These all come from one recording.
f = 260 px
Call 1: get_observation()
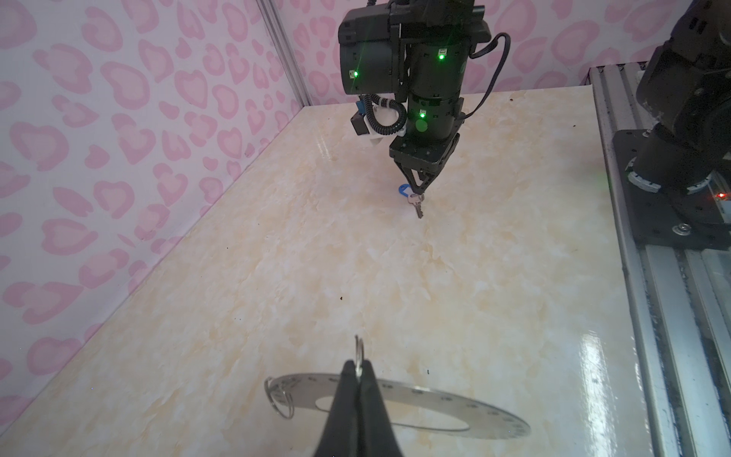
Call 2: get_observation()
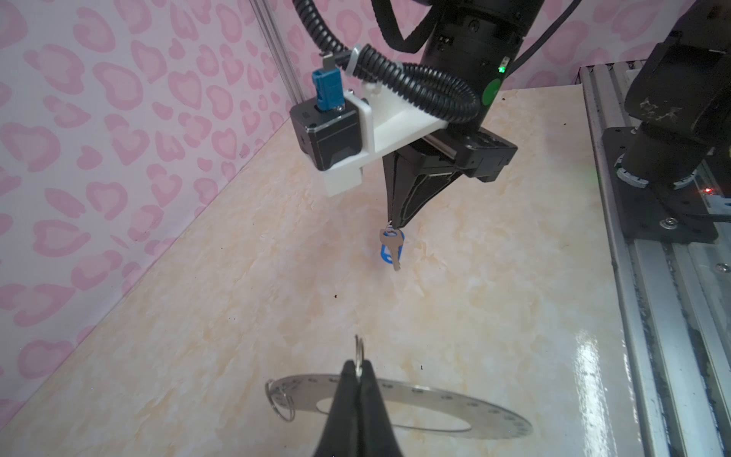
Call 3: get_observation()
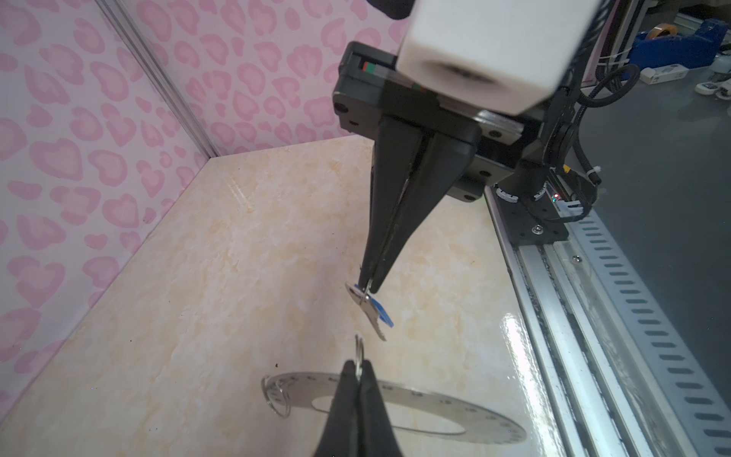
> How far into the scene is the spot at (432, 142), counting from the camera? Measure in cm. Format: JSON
{"estimate_cm": 11.4}
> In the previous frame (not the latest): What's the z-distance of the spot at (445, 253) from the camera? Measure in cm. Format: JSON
{"estimate_cm": 34.7}
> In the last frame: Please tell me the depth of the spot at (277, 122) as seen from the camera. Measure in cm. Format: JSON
{"estimate_cm": 72.8}
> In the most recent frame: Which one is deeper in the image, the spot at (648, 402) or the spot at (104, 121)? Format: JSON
{"estimate": "spot at (104, 121)"}
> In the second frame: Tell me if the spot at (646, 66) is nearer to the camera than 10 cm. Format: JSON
{"estimate": false}
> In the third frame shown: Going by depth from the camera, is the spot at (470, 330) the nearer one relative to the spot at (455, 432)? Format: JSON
{"estimate": false}
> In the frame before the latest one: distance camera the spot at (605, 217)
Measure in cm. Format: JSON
{"estimate_cm": 32.1}
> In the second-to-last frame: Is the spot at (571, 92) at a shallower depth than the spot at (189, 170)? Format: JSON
{"estimate": true}
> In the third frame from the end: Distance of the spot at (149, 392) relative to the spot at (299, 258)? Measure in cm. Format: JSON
{"estimate_cm": 25.5}
